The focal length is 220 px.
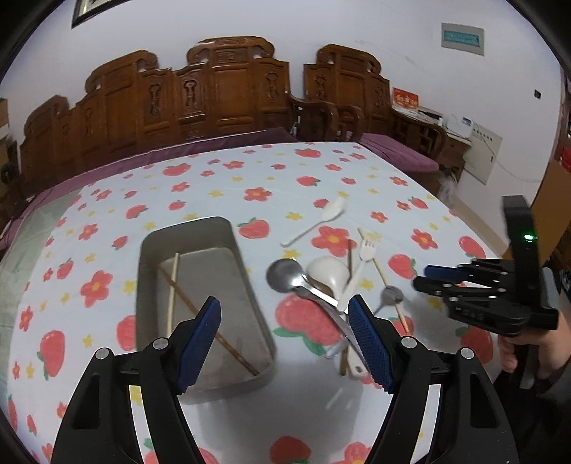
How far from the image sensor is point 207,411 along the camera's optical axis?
15.2 centimetres

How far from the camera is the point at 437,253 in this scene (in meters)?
0.322

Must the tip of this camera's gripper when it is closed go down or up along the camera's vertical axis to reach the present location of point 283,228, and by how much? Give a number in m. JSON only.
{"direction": "up", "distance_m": 0.057}

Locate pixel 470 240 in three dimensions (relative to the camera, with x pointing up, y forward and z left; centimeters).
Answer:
(0.6, 35.7, -41.0)

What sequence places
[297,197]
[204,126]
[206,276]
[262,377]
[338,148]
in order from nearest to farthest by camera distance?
[262,377] < [206,276] < [297,197] < [338,148] < [204,126]

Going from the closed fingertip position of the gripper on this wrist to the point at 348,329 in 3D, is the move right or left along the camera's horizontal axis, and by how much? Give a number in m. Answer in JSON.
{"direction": "right", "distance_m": 0.070}

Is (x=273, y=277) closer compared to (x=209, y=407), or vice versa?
(x=209, y=407)

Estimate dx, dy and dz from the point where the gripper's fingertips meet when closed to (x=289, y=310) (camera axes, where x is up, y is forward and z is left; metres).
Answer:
(-0.043, 0.114, -0.006)

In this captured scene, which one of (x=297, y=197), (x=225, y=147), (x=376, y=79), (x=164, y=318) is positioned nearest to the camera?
(x=164, y=318)

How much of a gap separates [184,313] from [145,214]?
0.841ft

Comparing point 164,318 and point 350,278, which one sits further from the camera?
point 350,278

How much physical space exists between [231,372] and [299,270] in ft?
0.476

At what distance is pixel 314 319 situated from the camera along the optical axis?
23.6 cm

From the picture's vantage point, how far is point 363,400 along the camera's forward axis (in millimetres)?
165

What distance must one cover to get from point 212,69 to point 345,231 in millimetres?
1246

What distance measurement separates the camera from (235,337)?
21.4 centimetres

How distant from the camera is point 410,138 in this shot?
1204 mm

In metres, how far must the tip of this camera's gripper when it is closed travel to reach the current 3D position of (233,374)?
0.120

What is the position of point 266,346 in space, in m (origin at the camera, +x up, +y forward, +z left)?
(-0.108, 0.210, 0.020)

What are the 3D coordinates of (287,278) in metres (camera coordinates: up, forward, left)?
(-0.043, 0.266, -0.003)

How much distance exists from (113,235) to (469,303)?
0.522m

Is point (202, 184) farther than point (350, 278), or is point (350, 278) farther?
point (202, 184)

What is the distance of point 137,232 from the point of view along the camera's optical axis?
332mm

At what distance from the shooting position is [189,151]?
0.948m

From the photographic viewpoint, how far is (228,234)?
0.932 ft

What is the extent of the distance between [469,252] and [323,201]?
329mm

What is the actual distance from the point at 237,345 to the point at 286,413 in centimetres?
8.7
